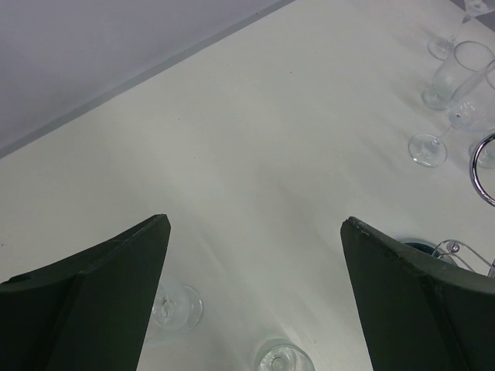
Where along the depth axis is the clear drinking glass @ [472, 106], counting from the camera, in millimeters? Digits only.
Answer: 465
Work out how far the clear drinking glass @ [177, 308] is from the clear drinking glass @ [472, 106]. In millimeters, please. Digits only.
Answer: 553
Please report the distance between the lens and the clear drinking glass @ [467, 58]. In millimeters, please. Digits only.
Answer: 520
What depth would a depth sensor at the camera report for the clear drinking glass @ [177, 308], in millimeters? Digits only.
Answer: 461
